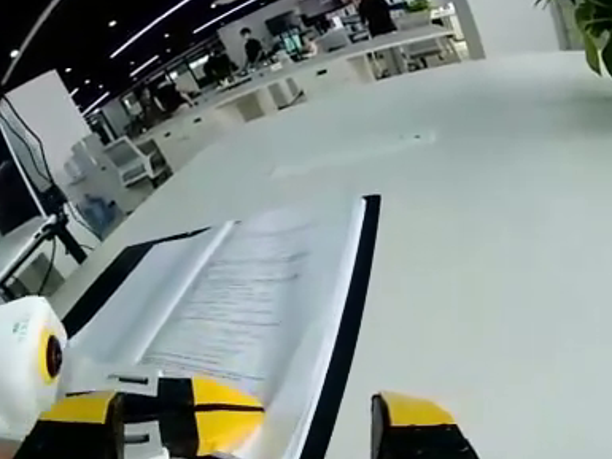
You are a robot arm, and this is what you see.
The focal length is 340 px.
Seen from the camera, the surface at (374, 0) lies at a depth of 3.616 meters.
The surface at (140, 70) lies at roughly 4.867 meters from the camera.
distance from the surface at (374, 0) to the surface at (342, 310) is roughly 4.649 meters
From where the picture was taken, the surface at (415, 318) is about 0.228 meters away.
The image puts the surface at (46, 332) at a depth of 0.114 meters.
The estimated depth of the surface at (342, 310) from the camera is 0.254 meters.
